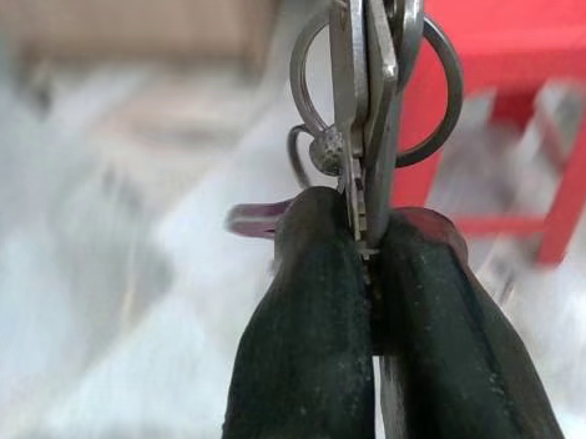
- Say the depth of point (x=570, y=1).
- 54.3 cm, roughly.
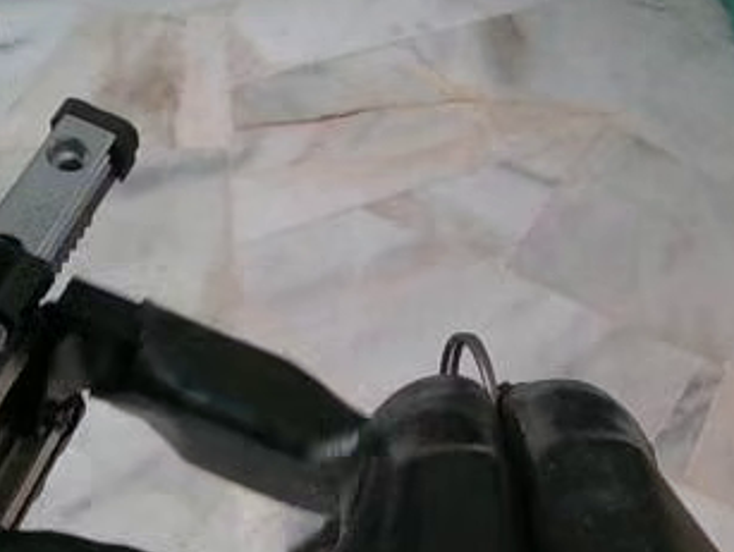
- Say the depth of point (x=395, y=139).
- 141.7 cm, roughly.
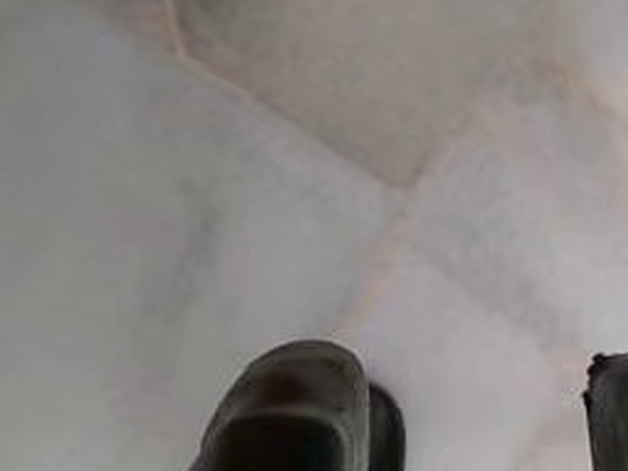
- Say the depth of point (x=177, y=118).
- 65.2 cm, roughly.
